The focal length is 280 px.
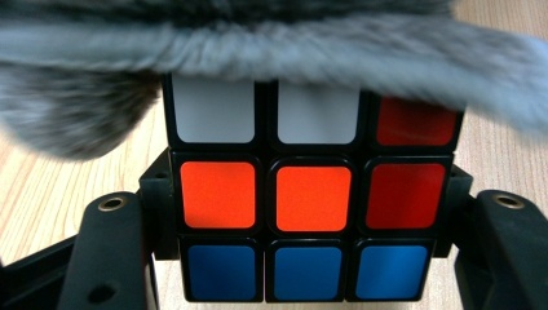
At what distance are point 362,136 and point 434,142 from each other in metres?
0.016

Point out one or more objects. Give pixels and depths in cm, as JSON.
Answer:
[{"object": "puzzle cube", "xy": [310, 194], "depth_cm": 6.4}, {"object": "grey cloth", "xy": [272, 44], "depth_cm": 5.7}]

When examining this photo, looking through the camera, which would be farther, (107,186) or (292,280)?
(107,186)

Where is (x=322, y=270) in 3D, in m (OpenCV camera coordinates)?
(0.013, 0.029, 0.070)

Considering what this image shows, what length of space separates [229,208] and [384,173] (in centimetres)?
3.7

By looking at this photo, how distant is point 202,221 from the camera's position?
0.220 ft

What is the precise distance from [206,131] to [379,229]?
0.047 m

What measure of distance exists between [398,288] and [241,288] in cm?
4.1

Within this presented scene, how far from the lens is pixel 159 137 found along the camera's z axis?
183 millimetres

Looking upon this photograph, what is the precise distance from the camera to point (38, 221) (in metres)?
0.174

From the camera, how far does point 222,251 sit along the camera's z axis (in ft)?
0.228

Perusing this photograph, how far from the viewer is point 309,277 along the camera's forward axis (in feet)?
0.233

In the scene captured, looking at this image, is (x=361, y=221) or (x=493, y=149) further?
(x=493, y=149)

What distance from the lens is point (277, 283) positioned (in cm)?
7.2

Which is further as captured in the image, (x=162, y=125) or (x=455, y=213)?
(x=162, y=125)

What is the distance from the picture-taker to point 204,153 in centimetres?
6.2

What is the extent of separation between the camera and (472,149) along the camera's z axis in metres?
0.144

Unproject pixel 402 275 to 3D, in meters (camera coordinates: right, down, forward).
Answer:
(0.033, 0.031, 0.071)
